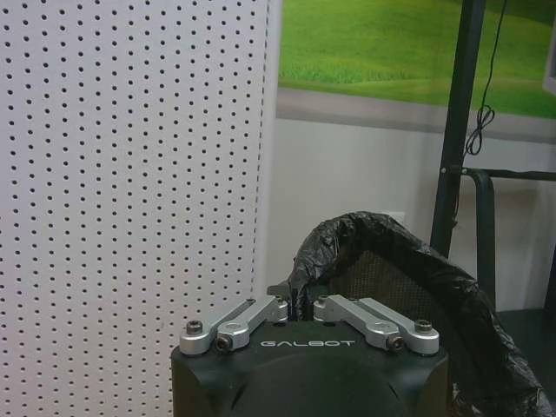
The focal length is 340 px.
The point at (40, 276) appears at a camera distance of 39.8 cm.
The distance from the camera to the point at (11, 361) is 40.4 cm.
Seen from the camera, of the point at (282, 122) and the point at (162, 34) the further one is the point at (282, 122).
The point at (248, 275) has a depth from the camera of 46.3 cm.
